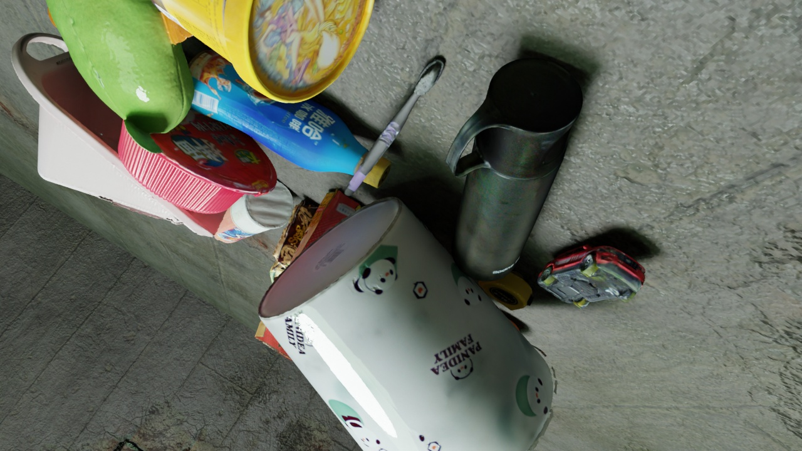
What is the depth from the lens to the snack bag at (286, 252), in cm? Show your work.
Edges: (337, 189), (265, 344)
Actual size across the line of sight ~ 21.4 cm
Size in the image = sqrt((337 - 265)**2 + (344 - 189)**2) = 171 px
Focal length ~ 570 px
Distance from the camera = focal length * actual size / size in the image = 570 * 21.4 / 171 = 71.3 cm
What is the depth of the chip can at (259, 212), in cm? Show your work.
Edges: (214, 235), (294, 201)
Actual size across the line of sight ~ 13.5 cm
Size in the image = sqrt((294 - 214)**2 + (235 - 201)**2) = 87 px
Distance from the camera = focal length * actual size / size in the image = 570 * 13.5 / 87 = 88.4 cm
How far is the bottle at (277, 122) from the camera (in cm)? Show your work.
Edges: (190, 73), (388, 172)
Actual size across the line of sight ~ 21.9 cm
Size in the image = sqrt((388 - 190)**2 + (172 - 73)**2) = 221 px
Distance from the camera = focal length * actual size / size in the image = 570 * 21.9 / 221 = 56.5 cm
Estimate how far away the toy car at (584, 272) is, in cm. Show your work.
Edges: (538, 284), (641, 266)
Actual size across the line of sight ~ 9.7 cm
Size in the image = sqrt((641 - 538)**2 + (284 - 266)**2) = 105 px
Distance from the camera = focal length * actual size / size in the image = 570 * 9.7 / 105 = 52.7 cm
